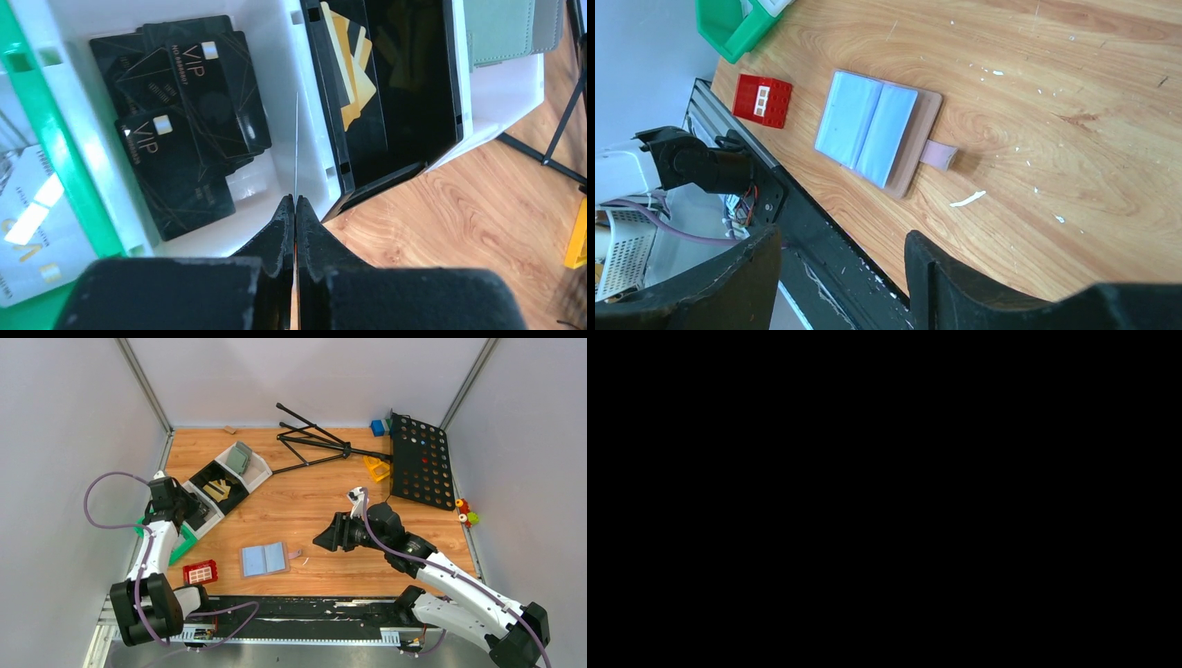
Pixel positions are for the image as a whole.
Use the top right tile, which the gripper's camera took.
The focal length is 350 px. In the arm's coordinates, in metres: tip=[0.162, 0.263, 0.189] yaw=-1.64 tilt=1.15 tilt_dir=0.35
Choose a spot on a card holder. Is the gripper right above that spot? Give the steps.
Card holder: at (872, 132)
Where the gripper would land: (997, 231)
Gap right in the image ~ -0.118 m
Gap up in the image ~ 0.101 m
Image right, in the arm's axes = (cos(yaw), sin(yaw)) = (cos(-1.64), sin(-1.64)) = (-0.069, -0.998)
Image up, in the arm's axes = (-sin(yaw), cos(yaw)) = (0.998, -0.069)
Move = gap right * image right + gap up * image up = -0.118 * (-0.069, -0.998) + 0.101 * (0.998, -0.069) = (0.109, 0.111) m
Target = tip + move = (0.162, 0.263) + (0.109, 0.111) = (0.271, 0.374) m
Length of the move = sqrt(0.109**2 + 0.111**2) = 0.156 m
Lined up (within 0.02 m)? 0.156 >= 0.02, so no
